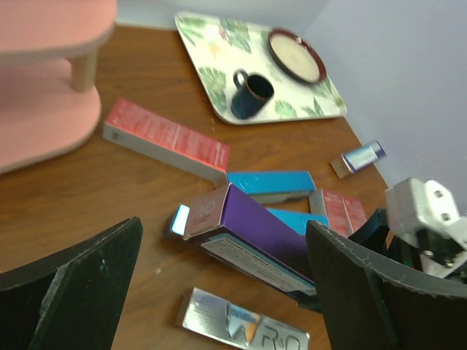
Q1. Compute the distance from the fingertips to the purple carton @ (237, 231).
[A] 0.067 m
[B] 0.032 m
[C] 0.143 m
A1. [A] 0.067 m

